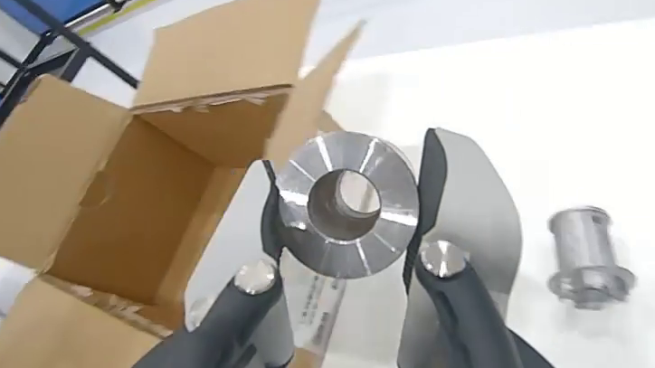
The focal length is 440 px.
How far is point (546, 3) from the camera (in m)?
1.352
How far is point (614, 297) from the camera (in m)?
0.310
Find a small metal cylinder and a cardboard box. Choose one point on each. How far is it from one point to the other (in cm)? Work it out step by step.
Small metal cylinder: pixel (590, 279), depth ≈ 30.2 cm
Cardboard box: pixel (111, 200), depth ≈ 54.5 cm
Offset across the image ≈ 47.5 cm
Depth offset = 54.5 - 30.2 = 24.3 cm
Total distance = √(offset across the image² + depth offset²) = √(47.5² + 24.3²) = 53.4 cm
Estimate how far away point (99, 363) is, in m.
0.327
